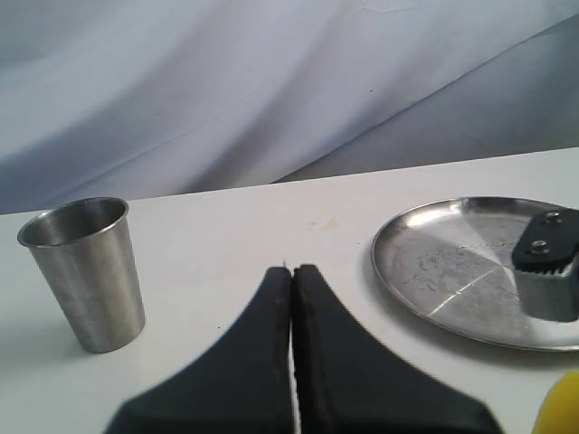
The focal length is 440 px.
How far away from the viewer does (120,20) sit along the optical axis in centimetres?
70.8

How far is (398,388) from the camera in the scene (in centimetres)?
6.3

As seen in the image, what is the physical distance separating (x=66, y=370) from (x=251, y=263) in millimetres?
203

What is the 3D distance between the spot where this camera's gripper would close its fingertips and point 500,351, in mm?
301

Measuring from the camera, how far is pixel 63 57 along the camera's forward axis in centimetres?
70.9

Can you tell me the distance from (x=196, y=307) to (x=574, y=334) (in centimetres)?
32.8

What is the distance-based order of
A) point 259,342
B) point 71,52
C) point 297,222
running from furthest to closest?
point 71,52 > point 297,222 > point 259,342

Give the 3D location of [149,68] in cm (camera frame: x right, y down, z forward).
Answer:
(-22.7, -21.2, 73.8)

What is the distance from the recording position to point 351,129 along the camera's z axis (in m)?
0.87

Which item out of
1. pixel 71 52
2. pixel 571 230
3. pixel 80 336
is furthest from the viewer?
pixel 71 52

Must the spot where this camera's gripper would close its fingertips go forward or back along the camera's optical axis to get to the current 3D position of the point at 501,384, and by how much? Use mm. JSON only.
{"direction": "forward", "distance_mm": 209}

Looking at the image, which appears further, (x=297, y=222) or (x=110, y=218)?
(x=297, y=222)

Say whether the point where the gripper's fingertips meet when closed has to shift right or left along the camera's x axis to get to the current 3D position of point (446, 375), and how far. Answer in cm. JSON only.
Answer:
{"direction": "right", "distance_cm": 11.4}

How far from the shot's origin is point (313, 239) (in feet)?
1.77

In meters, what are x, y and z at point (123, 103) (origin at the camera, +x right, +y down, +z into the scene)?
(-0.275, -0.156, 0.749)

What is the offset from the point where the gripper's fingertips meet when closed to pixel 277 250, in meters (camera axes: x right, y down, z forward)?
(-0.014, 0.032, 0.404)

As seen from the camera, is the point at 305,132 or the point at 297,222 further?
the point at 305,132

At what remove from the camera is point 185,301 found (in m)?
0.46

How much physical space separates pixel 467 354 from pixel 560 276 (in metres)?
0.13

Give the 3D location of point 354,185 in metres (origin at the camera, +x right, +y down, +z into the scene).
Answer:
(0.099, -0.017, 0.663)

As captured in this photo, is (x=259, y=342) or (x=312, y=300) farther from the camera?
(x=312, y=300)

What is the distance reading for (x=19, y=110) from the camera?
0.72 m

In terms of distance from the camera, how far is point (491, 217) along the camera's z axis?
0.52 metres

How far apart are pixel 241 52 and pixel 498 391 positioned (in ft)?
2.07

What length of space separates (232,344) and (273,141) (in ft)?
2.57

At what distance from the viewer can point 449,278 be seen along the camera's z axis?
0.43m

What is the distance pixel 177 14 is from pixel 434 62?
18.38 inches
